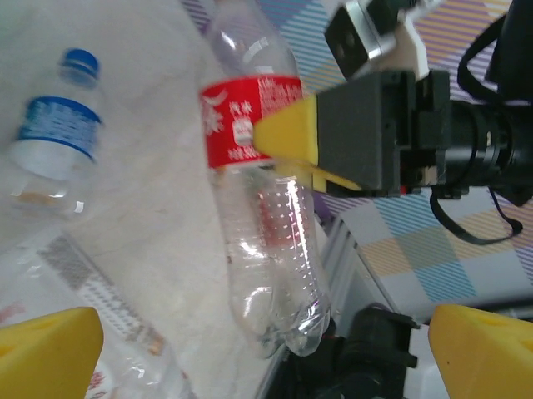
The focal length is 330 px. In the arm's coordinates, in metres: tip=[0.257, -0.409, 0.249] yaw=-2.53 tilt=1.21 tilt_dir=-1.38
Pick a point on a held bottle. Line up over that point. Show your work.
Held bottle: at (266, 208)
Where the gripper would land: (18, 373)
Error right in the picture ~ 0.048 m
Error up in the picture ~ 0.077 m
Picture right, in the arm's axes = (cos(yaw), sin(yaw)) = (cos(-2.53), sin(-2.53)) = (-0.819, -0.574)
Picture up, in the arm's axes = (-sin(yaw), cos(yaw)) = (0.574, -0.819)
Move = error right * picture right + error up * picture up = 0.048 * (-0.819, -0.574) + 0.077 * (0.574, -0.819) = (0.005, -0.091) m
New position = tip + move = (0.257, -0.409) + (0.005, -0.091) = (0.262, -0.500) m
Distance to move = sqrt(0.005**2 + (-0.091)**2) = 0.091 m
Lined up already (within 0.02 m)? 0.091 >= 0.02, so no
